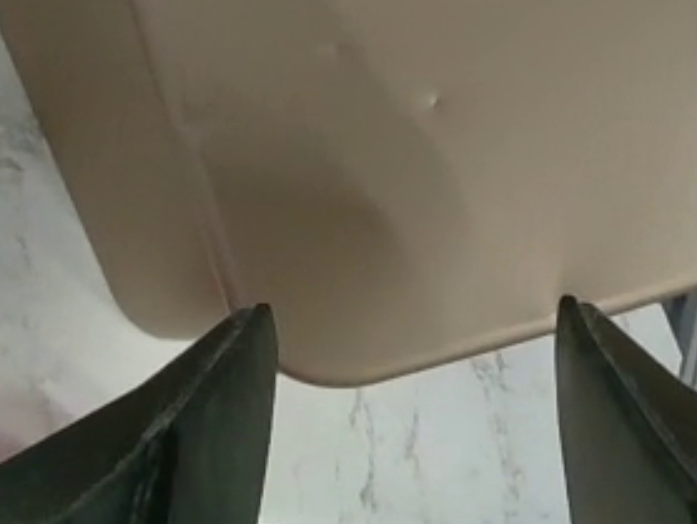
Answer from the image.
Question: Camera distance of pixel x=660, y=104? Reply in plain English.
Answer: Along the camera's viewing axis, pixel x=660, y=104 is 17.2 cm out.

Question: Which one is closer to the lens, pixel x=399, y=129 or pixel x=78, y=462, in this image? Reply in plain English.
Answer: Between pixel x=399, y=129 and pixel x=78, y=462, the one more in the foreground is pixel x=78, y=462.

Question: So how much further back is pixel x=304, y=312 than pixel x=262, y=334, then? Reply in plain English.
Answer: Pixel x=304, y=312 is farther from the camera than pixel x=262, y=334 by 4.5 cm.

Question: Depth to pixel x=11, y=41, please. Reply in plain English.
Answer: From the lens, pixel x=11, y=41 is about 21.0 cm away.

